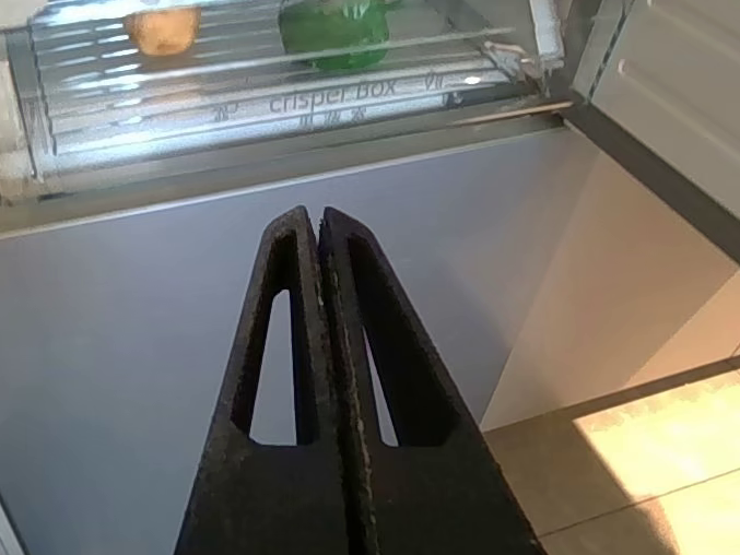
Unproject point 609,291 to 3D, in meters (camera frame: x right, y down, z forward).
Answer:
(0.305, 0.016, 0.985)

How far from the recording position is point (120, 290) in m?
0.531

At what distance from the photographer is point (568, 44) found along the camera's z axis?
0.546 metres

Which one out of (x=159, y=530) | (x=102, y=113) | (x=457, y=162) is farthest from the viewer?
(x=159, y=530)

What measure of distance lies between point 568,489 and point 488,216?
28.94 inches

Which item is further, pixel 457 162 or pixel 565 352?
pixel 565 352

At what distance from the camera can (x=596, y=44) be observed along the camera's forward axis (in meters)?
0.545

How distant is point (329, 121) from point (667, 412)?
107.9 cm

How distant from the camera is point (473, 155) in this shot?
0.589 m

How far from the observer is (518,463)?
4.097 ft

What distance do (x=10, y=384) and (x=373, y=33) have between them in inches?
15.90

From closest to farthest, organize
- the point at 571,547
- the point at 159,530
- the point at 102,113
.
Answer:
1. the point at 102,113
2. the point at 159,530
3. the point at 571,547

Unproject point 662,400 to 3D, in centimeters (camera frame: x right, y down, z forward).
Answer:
(51.8, 22.0, 138.4)

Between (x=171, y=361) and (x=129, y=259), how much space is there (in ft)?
0.449

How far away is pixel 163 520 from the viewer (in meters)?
0.820

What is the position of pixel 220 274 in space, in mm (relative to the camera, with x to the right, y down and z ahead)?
(-124, -3, 564)

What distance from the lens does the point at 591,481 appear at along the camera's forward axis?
125.2 cm

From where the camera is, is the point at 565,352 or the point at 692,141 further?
the point at 565,352

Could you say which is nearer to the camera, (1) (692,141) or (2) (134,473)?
(1) (692,141)

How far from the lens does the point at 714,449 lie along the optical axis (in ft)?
4.346

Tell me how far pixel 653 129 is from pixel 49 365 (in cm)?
49.6

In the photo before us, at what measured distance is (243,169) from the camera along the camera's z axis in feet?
1.711

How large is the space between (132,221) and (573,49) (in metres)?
0.352
